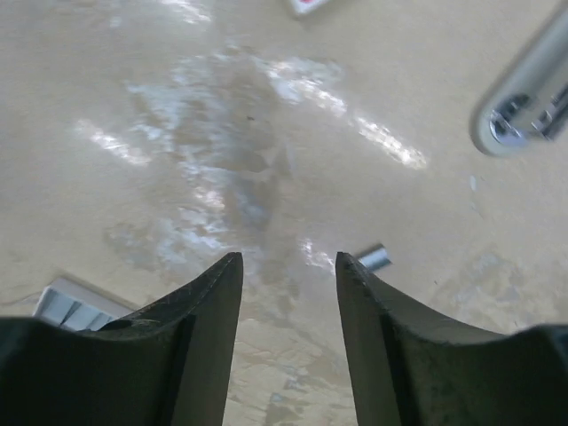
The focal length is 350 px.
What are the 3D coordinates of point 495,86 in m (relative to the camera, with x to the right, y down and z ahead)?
(0.117, -0.075, 0.198)

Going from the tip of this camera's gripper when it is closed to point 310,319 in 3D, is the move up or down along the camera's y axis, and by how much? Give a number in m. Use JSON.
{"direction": "down", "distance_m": 0.050}

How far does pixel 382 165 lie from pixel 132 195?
5.81 inches

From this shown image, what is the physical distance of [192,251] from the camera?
216 millimetres

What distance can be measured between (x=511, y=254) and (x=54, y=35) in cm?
29.8

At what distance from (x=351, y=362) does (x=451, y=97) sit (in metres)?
0.16

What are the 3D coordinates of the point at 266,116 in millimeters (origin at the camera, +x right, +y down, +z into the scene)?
(-14, -57, 195)

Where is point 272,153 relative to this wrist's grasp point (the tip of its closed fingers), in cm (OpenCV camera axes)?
(-0.9, -5.5, 5.2)

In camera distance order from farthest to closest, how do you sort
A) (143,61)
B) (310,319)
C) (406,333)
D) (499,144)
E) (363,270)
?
(310,319)
(499,144)
(143,61)
(363,270)
(406,333)

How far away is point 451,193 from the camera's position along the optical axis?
21.5 centimetres

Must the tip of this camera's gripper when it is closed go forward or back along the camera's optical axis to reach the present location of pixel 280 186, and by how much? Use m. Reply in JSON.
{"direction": "forward", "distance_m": 0.058}

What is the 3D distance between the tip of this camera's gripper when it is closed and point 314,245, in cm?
7.3

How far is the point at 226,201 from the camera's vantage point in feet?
0.68

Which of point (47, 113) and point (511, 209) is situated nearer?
point (47, 113)

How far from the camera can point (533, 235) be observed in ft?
0.75

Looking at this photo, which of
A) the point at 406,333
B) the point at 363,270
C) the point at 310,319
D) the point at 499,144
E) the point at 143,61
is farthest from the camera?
the point at 310,319

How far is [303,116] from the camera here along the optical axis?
19.6 centimetres

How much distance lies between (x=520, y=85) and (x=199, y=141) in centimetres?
18.6

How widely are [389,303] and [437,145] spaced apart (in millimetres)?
147

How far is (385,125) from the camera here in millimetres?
200

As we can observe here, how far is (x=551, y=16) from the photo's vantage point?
188 millimetres

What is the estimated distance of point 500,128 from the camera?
0.659 feet

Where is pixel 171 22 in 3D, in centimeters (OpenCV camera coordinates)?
(-6.1, -10.0, 17.7)

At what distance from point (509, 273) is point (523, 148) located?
0.09 metres

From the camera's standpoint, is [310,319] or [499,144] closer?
[499,144]

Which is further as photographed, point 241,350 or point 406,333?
point 241,350

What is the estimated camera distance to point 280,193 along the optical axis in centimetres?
20.8
